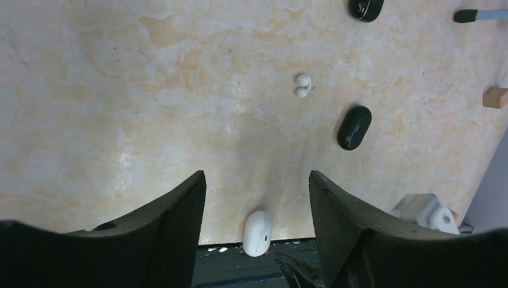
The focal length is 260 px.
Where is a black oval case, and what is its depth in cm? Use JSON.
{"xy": [357, 121], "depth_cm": 36.2}
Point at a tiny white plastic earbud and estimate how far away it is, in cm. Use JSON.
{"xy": [302, 91], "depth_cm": 32.4}
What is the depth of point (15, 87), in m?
0.21
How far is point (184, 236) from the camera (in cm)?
10.4
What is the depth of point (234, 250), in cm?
36.5
